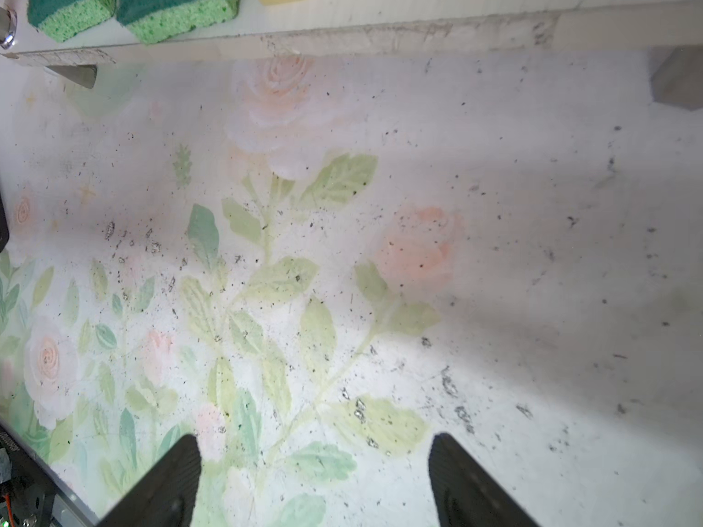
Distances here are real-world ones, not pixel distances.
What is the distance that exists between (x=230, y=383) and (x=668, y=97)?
268mm

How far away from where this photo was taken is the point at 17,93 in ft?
1.186

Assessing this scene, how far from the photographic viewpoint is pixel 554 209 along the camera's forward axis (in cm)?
15.8

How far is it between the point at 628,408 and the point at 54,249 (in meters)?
0.481

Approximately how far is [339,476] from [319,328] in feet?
0.270

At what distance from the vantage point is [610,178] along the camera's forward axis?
15.3cm

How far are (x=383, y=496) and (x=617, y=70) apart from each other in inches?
8.87

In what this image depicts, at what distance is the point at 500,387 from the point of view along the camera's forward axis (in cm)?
15.8

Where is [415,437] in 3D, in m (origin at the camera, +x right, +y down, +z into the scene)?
(0.033, 0.088, 0.169)

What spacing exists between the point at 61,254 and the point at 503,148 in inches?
16.34

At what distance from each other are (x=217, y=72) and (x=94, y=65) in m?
0.181

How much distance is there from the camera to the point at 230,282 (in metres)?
0.217

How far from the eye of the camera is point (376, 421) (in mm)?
176

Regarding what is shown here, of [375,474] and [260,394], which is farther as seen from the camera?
[260,394]

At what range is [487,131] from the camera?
0.171 m

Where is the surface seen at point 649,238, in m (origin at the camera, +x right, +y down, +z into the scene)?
(0.123, -0.009, 0.146)

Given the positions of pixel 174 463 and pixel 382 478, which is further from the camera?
pixel 382 478

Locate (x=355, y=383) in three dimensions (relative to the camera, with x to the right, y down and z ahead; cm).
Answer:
(0.1, 6.7, 18.2)

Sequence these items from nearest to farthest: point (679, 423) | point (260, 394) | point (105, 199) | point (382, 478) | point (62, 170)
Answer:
point (679, 423) < point (382, 478) < point (260, 394) < point (105, 199) < point (62, 170)

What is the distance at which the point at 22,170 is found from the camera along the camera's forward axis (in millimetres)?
344

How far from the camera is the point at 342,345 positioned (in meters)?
0.186

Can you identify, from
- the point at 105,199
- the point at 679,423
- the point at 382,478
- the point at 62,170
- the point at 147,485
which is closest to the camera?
the point at 147,485
